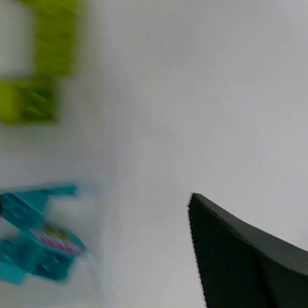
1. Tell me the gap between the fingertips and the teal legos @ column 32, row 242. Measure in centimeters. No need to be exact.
Close to 17cm.
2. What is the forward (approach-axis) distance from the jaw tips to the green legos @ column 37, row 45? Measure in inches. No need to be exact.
It's 5in.
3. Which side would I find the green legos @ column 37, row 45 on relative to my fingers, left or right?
Left, no doubt.
